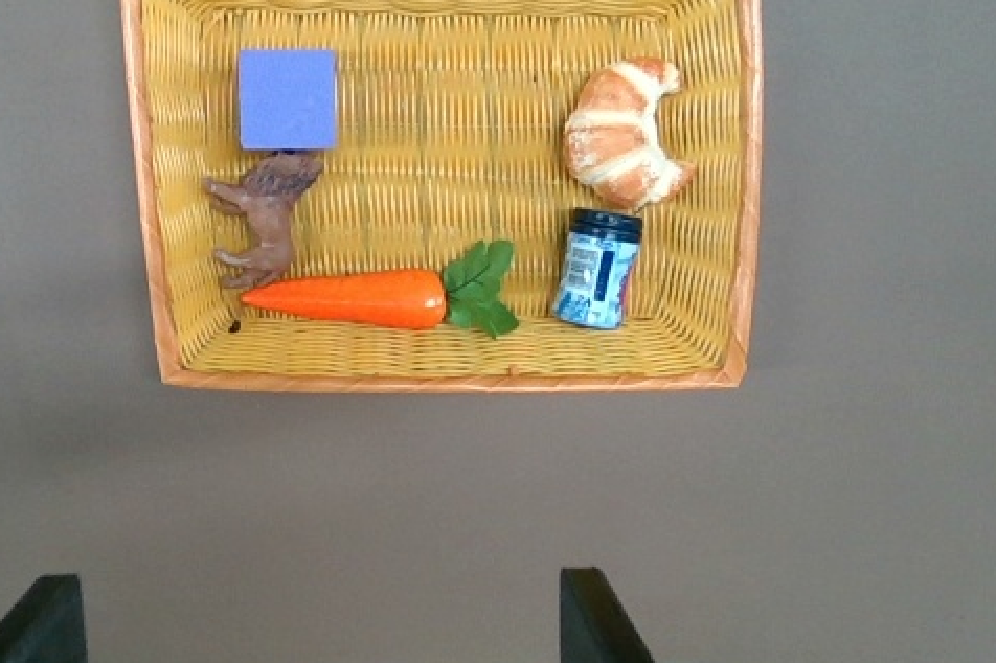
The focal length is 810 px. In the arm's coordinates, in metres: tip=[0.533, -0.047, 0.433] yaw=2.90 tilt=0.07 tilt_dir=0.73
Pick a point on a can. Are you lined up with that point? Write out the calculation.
Can: at (605, 237)
Spot straight below the gripper: (381, 270)
Error right in the picture ≈ 0.152 m
Error up in the picture ≈ 0.025 m
Picture right, in the arm's axes = (cos(yaw), sin(yaw)) = (cos(2.90), sin(2.90)) = (-0.971, 0.239)
Picture up, in the arm's axes = (-sin(yaw), cos(yaw)) = (-0.239, -0.971)
Move = error right × picture right + error up × picture up = 0.152 × (-0.971, 0.239) + 0.025 × (-0.239, -0.971) = (-0.154, 0.012) m
Target = tip + move = (0.533, -0.047) + (-0.154, 0.012) = (0.379, -0.035) m
Length of the move = √((-0.154)² + 0.012²) = 0.154 m
Lined up (within 0.02 m)? 0.154 ≥ 0.02, so no
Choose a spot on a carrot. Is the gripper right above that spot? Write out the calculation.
Carrot: at (413, 300)
Spot straight below the gripper: (381, 270)
Error right in the picture ≈ 0.022 m
Error up in the picture ≈ -0.018 m
Picture right, in the arm's axes = (cos(yaw), sin(yaw)) = (cos(2.90), sin(2.90)) = (-0.971, 0.239)
Picture up, in the arm's axes = (-sin(yaw), cos(yaw)) = (-0.239, -0.971)
Move = error right × picture right + error up × picture up = 0.022 × (-0.971, 0.239) + (-0.018) × (-0.239, -0.971) = (-0.017, 0.023) m
Target = tip + move = (0.533, -0.047) + (-0.017, 0.023) = (0.516, -0.024) m
Length of the move = √((-0.017)² + 0.023²) = 0.029 m
Lined up (within 0.02 m)? 0.029 ≥ 0.02, so no
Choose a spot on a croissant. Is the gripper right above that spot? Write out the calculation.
Croissant: at (614, 153)
Spot straight below the gripper: (381, 270)
Error right in the picture ≈ 0.155 m
Error up in the picture ≈ 0.081 m
Picture right, in the arm's axes = (cos(yaw), sin(yaw)) = (cos(2.90), sin(2.90)) = (-0.971, 0.239)
Picture up, in the arm's axes = (-sin(yaw), cos(yaw)) = (-0.239, -0.971)
Move = error right × picture right + error up × picture up = 0.155 × (-0.971, 0.239) + 0.081 × (-0.239, -0.971) = (-0.170, -0.042) m
Target = tip + move = (0.533, -0.047) + (-0.170, -0.042) = (0.363, -0.089) m
Length of the move = √((-0.170)² + (-0.042)²) = 0.175 m
Lined up (within 0.02 m)? 0.175 ≥ 0.02, so no
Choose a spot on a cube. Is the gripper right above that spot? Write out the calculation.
Cube: at (287, 86)
Spot straight below the gripper: (381, 270)
Error right in the picture ≈ -0.057 m
Error up in the picture ≈ 0.125 m
Picture right, in the arm's axes = (cos(yaw), sin(yaw)) = (cos(2.90), sin(2.90)) = (-0.971, 0.239)
Picture up, in the arm's axes = (-sin(yaw), cos(yaw)) = (-0.239, -0.971)
Move = error right × picture right + error up × picture up = -0.057 × (-0.971, 0.239) + 0.125 × (-0.239, -0.971) = (0.025, -0.135) m
Target = tip + move = (0.533, -0.047) + (0.025, -0.135) = (0.558, -0.182) m
Length of the move = √(0.025² + (-0.135)²) = 0.137 m
Lined up (within 0.02 m)? 0.137 ≥ 0.02, so no
